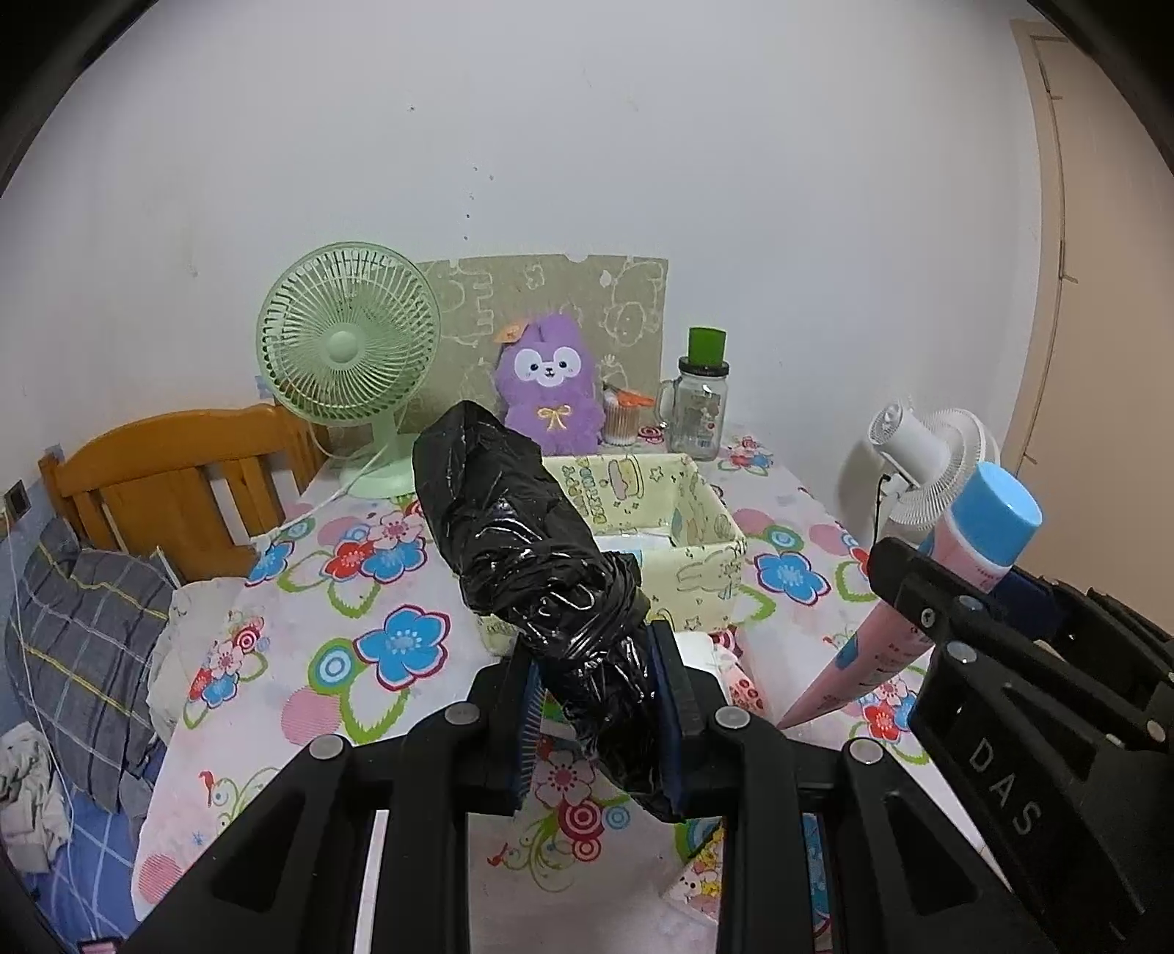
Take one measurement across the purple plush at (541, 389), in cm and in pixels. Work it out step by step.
Physical size ≈ 13.0 cm
Endpoints: (501, 396), (594, 380)
Apparent size = √((594 - 501)² + (396 - 380)²) = 94 px
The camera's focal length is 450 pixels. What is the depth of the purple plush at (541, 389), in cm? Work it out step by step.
Depth = focal length · physical size / apparent size = 450 · 13.0 / 94 = 62.2 cm
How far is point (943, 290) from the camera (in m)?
0.67
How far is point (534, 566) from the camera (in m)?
0.10
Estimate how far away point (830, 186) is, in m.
0.55
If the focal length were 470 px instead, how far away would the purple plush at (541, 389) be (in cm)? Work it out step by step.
Depth = focal length · physical size / apparent size = 470 · 13.0 / 94 = 65.0 cm
